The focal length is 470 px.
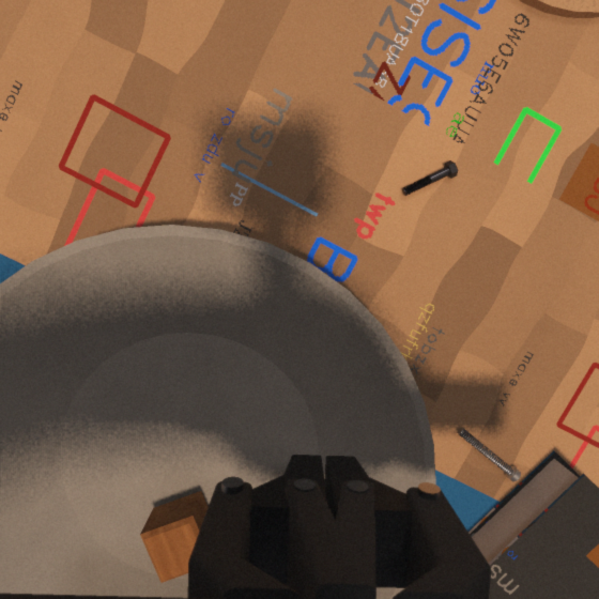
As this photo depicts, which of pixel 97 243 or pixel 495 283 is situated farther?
pixel 495 283

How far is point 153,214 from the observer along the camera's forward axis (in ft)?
0.500

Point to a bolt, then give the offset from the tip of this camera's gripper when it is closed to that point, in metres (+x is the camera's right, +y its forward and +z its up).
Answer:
(491, 456), offset (0.060, 0.040, -0.006)

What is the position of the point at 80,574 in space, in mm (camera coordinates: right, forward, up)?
(-73, 157, -92)

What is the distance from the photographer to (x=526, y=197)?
15.5 centimetres

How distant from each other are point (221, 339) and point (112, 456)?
5.4 cm

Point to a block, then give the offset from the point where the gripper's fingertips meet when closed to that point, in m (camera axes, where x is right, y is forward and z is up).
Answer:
(173, 534), offset (-0.044, 0.022, -0.023)

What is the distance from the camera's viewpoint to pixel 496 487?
6.56 inches

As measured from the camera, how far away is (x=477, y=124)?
0.152 metres

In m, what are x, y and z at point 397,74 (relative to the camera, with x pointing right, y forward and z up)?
(0.031, 0.149, 0.071)

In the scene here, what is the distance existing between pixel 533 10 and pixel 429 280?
0.090 metres

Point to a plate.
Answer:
(179, 395)

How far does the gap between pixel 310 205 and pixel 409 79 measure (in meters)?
0.050

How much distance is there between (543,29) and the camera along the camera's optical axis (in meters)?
0.149

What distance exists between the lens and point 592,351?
0.162 m

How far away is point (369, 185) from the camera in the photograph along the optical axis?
153 millimetres

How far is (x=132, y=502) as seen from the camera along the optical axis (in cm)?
15.9

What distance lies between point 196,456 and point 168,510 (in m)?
0.018
